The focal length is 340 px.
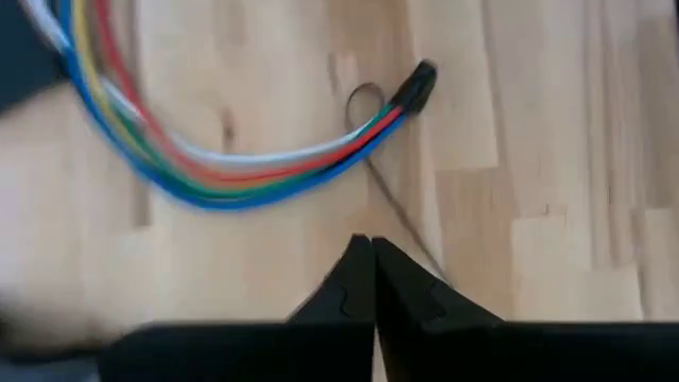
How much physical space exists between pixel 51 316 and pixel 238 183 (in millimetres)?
134

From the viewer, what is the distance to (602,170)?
226 millimetres

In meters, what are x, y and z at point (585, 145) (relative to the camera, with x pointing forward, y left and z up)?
(0.226, -0.161, 0.032)

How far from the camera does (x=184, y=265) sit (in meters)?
0.207

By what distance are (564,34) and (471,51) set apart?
6.6 cm

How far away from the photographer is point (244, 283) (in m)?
0.209

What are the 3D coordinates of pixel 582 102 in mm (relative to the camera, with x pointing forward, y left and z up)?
(227, -161, 61)

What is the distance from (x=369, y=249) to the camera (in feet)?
0.308

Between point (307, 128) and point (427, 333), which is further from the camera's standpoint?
point (307, 128)

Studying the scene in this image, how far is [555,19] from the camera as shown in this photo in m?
0.228

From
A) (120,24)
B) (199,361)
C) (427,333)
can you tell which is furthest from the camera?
(120,24)

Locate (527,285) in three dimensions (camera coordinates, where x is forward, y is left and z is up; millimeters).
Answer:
(221, -120, -59)

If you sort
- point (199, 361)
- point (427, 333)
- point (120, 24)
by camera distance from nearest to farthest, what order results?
point (199, 361) < point (427, 333) < point (120, 24)

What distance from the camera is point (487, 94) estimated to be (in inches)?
8.80

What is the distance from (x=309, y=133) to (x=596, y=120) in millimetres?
191

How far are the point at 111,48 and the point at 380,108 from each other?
0.170 meters

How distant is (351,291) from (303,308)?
11mm

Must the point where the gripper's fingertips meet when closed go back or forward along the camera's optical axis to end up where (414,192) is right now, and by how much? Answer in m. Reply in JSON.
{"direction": "forward", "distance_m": 0.109}

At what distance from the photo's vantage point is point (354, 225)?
215 mm

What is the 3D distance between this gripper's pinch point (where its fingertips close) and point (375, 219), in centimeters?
10.7

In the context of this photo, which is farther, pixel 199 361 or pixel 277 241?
pixel 277 241

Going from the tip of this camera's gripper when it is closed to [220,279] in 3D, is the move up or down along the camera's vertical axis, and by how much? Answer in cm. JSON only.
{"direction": "down", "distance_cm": 3.3}

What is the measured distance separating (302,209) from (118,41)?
15.4 cm

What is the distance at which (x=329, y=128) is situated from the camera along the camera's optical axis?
21.6 cm

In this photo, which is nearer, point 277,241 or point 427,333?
point 427,333

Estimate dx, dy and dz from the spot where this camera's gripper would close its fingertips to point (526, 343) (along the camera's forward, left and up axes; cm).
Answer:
(-7.4, -0.9, 0.4)

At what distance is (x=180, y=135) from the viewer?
0.689ft
